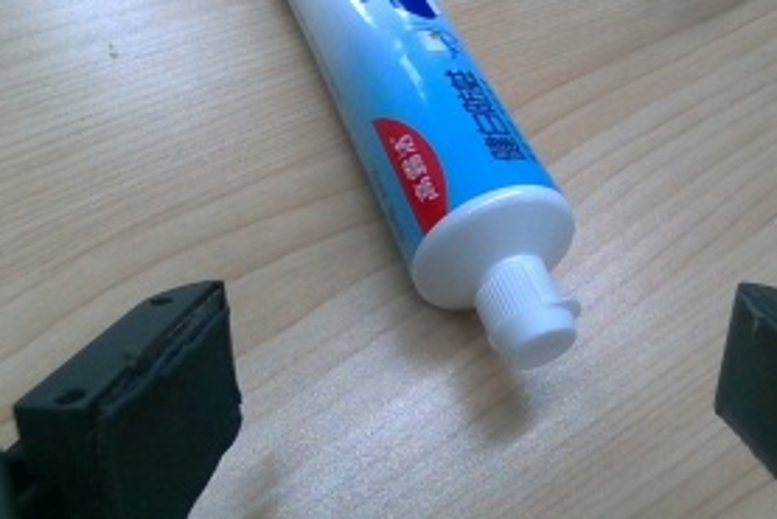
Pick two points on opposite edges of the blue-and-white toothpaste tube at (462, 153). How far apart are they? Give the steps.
Physical span ≈ 3.5 cm
Edge pixels: (376, 192), (517, 129)
Span in the image = √((517 - 376)² + (192 - 129)²) = 154 px
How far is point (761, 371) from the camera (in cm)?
8.8
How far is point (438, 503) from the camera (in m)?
0.13
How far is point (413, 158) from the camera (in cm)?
13.1
